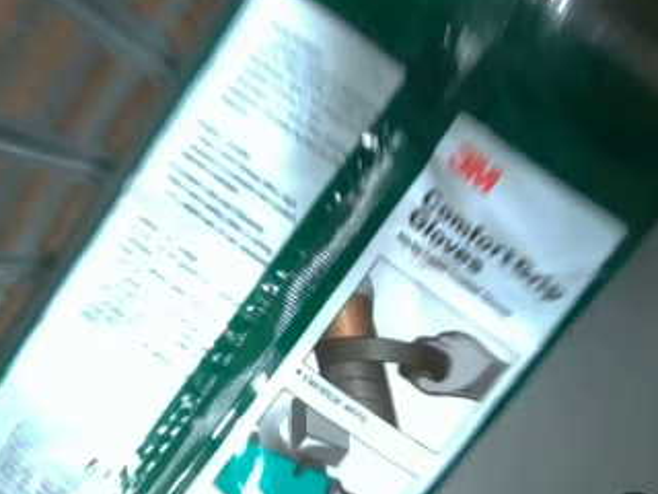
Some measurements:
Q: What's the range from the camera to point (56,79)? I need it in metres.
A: ~0.155 metres
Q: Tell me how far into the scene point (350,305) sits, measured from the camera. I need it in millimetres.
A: ~197 millimetres
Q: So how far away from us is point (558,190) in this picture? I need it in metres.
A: ~0.197 metres
